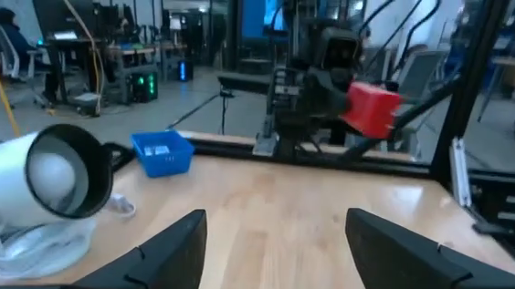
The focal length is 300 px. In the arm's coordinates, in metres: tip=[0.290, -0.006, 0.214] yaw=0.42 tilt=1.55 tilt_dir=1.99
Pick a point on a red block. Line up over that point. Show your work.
Red block: at (368, 117)
Spot straight below the gripper: below the image
Gap right in the image ≈ 0.118 m
Gap up in the image ≈ 0.219 m
Image right, in the arm's axes = (cos(yaw), sin(yaw)) = (cos(0.42), sin(0.42)) = (0.913, 0.408)
Image up, in the arm's axes = (-sin(yaw), cos(yaw)) = (-0.408, 0.913)
Move = gap right × image right + gap up × image up = 0.118 × (0.913, 0.408) + 0.219 × (-0.408, 0.913) = (0.018, 0.248) m
Goal = tip + move = (0.290, -0.006) + (0.018, 0.248) = (0.308, 0.242) m
Distance to move = √(0.018² + 0.248²) = 0.249 m
Lined up before the move (within 0.02 m)? 0.249 ≥ 0.02, so no
